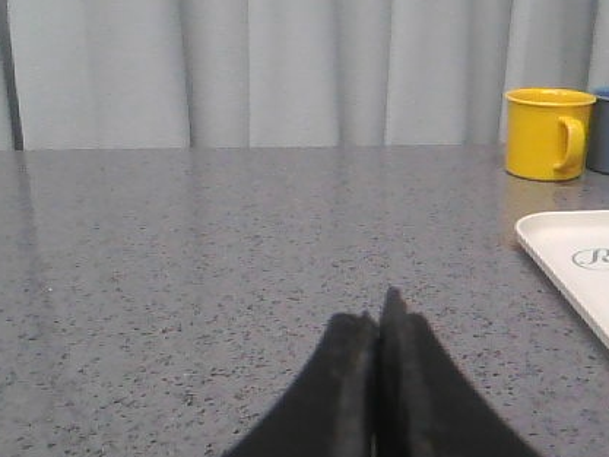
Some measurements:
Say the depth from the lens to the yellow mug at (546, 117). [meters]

0.589 meters

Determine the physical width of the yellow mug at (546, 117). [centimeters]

7.1 centimeters

